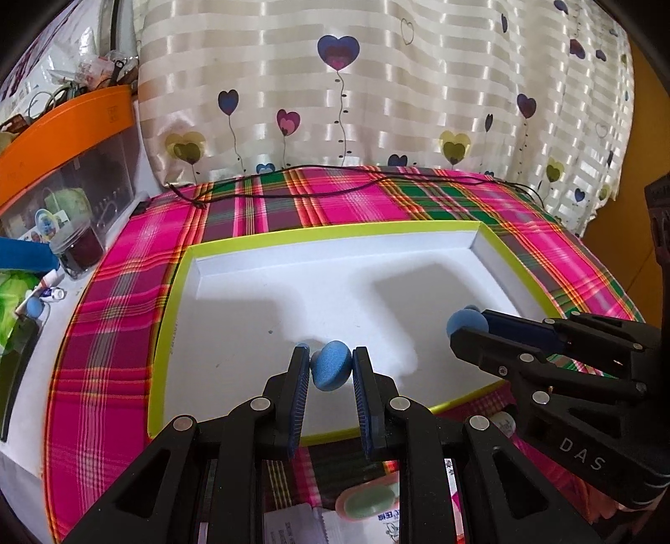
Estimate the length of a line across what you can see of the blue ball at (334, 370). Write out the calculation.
Real size ≈ 2.0 cm
Edge pixels: (319, 350), (344, 383)
Size in pixels = √((344 − 319)² + (383 − 350)²) = 41 px
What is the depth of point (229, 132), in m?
0.348
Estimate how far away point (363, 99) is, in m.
0.344
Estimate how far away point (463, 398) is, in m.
0.135
